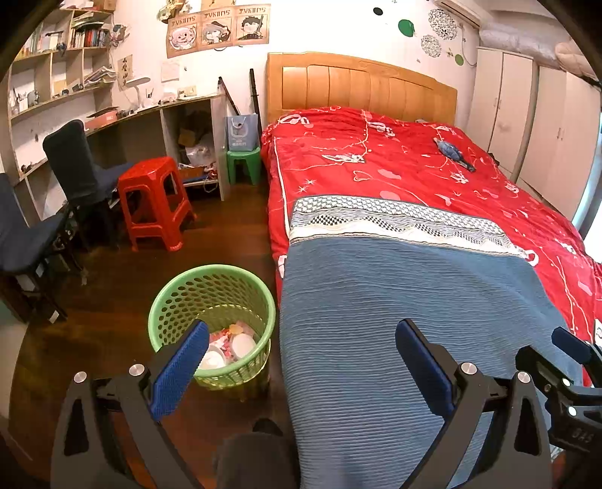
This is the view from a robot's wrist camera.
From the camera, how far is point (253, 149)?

163.4 cm

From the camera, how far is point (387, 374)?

23.6 cm

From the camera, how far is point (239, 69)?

133.9 cm

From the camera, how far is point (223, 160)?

150.7 cm

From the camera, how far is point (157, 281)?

99.3 cm

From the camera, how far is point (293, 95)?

144.6 cm

